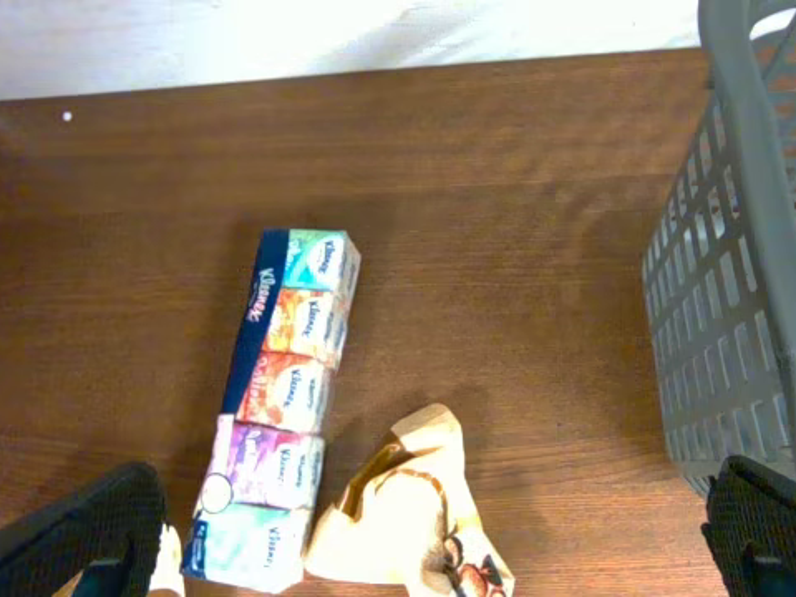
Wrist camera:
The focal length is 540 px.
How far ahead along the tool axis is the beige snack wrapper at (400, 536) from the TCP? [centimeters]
Still 20.0 centimeters.
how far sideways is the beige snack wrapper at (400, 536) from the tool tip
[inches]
It comes to 1.4 inches left.
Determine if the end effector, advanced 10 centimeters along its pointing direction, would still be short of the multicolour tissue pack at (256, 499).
yep
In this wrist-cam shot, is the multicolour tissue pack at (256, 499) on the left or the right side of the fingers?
Left for the multicolour tissue pack at (256, 499).
